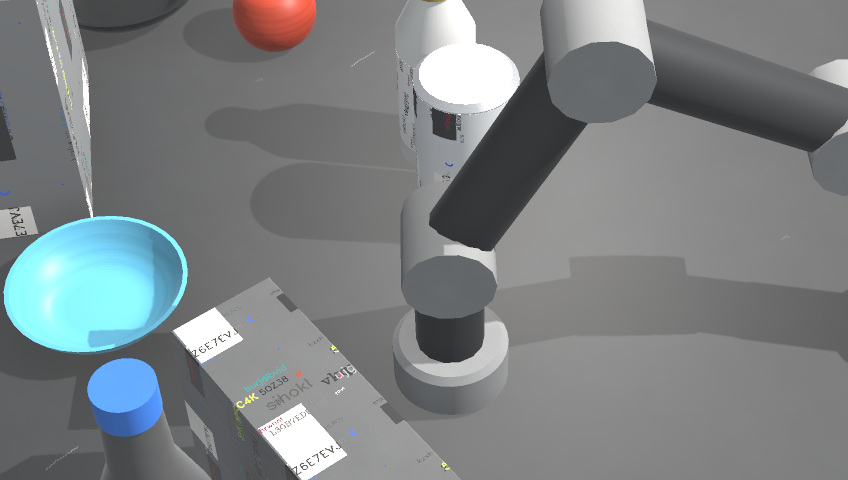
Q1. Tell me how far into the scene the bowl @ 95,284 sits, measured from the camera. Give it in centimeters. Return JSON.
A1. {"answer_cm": 104.9}

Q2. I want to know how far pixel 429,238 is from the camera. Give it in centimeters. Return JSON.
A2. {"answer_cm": 88.8}

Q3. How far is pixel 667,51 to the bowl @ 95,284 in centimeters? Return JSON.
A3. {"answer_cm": 42.9}

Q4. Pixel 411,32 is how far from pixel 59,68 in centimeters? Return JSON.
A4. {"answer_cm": 22.4}

